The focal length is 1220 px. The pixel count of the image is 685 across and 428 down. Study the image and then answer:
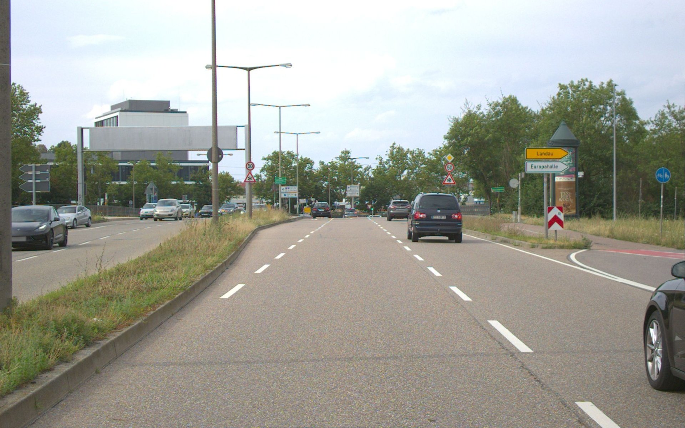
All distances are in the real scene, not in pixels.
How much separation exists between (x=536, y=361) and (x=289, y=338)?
2888mm

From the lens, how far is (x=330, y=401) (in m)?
8.97

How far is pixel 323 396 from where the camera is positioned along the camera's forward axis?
9.31 m

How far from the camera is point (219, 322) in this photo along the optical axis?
47.4 ft

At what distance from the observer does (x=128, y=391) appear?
31.0 ft

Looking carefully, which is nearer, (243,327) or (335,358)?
(335,358)

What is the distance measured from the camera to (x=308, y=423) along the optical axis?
8.17 meters

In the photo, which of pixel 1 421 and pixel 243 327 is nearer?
pixel 1 421

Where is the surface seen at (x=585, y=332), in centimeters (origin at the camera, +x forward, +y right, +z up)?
(1372, 275, -137)

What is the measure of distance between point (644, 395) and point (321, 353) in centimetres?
334

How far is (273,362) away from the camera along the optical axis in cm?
1112

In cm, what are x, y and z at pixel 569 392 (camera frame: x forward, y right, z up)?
(948, 178, -141)

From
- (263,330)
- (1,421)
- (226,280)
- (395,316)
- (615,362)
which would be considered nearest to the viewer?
(1,421)

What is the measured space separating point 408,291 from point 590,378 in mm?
9286

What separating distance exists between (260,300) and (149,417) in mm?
9261

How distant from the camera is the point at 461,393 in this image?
945 centimetres

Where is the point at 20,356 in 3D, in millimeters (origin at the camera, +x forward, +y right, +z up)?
(8741, -2289, -1045)

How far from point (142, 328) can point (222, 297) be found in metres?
5.82

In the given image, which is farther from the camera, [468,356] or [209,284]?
[209,284]

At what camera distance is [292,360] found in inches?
440

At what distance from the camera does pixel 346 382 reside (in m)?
10.00

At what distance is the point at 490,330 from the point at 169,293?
4.31 metres

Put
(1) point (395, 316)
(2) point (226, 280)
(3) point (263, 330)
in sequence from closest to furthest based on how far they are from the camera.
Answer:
1. (3) point (263, 330)
2. (1) point (395, 316)
3. (2) point (226, 280)
